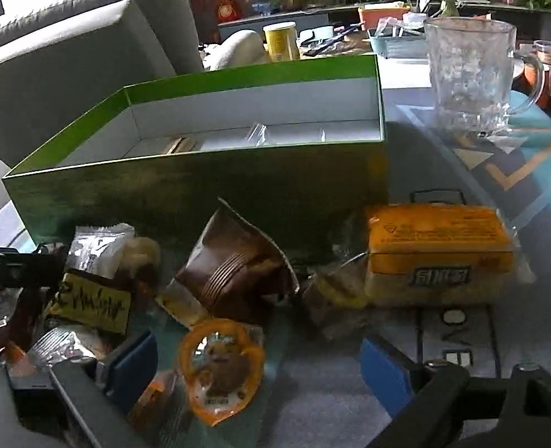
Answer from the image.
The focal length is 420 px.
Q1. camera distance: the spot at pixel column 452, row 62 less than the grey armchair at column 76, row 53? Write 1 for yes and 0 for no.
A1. 1

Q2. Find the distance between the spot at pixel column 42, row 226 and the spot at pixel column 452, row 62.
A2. 35.9 cm

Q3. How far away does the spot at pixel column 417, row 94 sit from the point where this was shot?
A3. 45.1 cm

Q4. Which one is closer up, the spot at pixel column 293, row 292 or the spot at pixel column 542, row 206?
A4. the spot at pixel column 293, row 292

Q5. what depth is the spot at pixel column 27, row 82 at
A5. 66.6 cm

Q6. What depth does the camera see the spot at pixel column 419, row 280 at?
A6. 18.0 cm

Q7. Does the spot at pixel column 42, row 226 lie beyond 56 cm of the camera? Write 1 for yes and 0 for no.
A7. 0

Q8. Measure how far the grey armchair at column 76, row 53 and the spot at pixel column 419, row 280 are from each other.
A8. 67.5 cm

